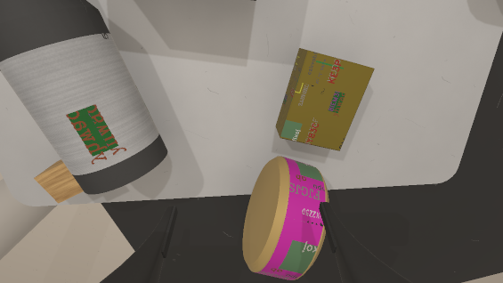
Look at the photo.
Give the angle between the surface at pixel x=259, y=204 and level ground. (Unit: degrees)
90°.
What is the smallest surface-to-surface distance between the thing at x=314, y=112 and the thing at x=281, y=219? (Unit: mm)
13 millimetres.
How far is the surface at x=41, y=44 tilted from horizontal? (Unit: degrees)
22°.
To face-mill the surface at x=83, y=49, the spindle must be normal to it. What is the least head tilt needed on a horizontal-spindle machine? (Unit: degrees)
38°.
